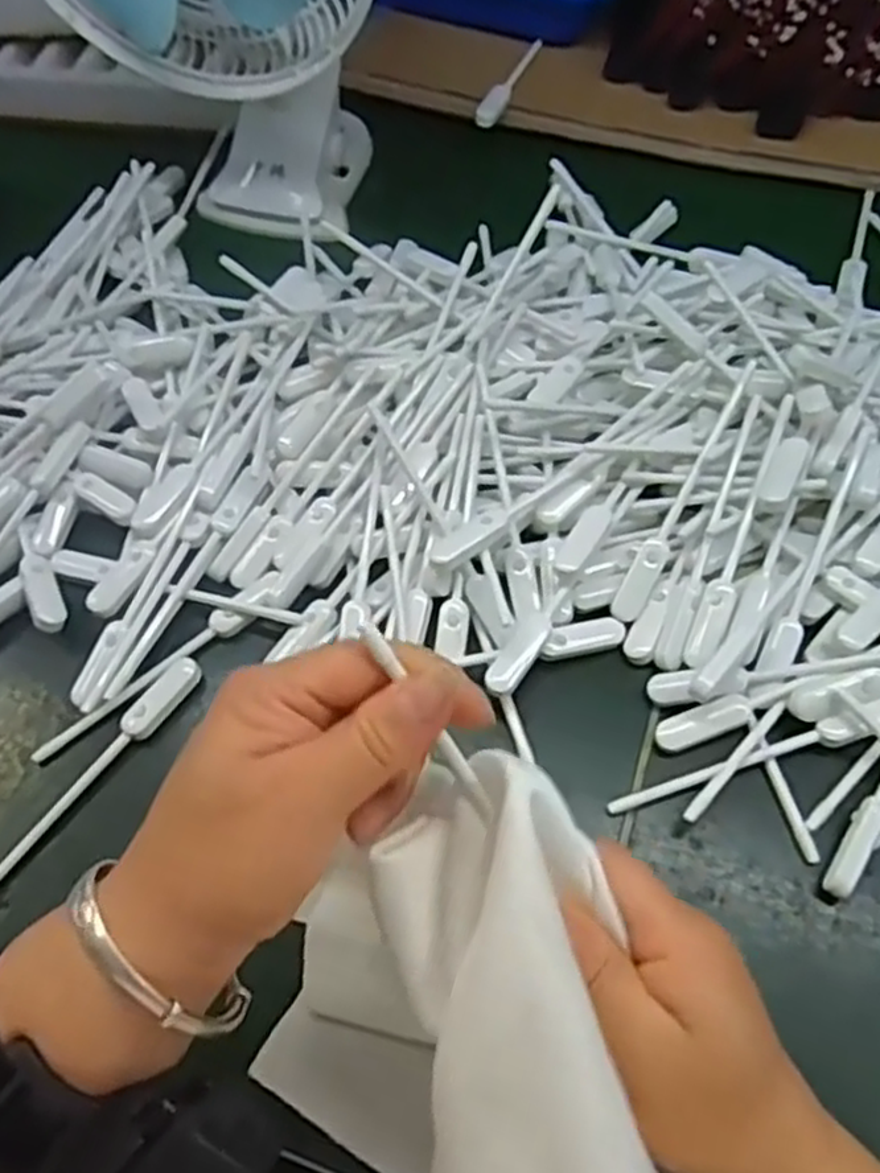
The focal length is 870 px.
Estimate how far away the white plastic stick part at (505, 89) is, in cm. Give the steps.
Edges: (538, 39), (478, 127)
True size ≈ 7.8 cm
Apparent size = √((538 − 478)² + (127 − 39)²) = 107 px
Distance = focal length × true size / apparent size = 870 × 7.8 / 107 = 63.4 cm
